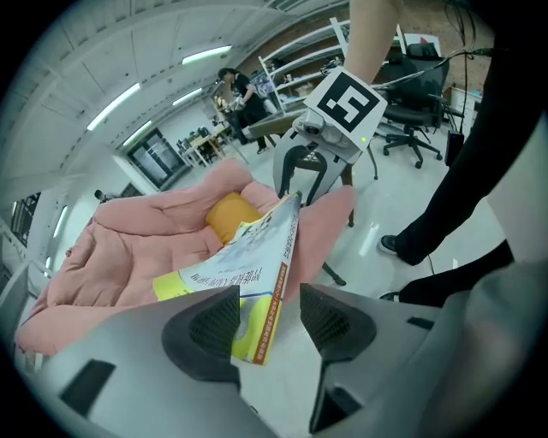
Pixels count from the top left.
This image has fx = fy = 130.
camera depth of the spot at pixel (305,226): 0.171 m
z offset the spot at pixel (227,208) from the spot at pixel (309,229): 0.304 m
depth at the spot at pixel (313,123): 0.127 m
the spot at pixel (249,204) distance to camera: 0.499 m
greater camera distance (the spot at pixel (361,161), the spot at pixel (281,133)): the spot at pixel (361,161)
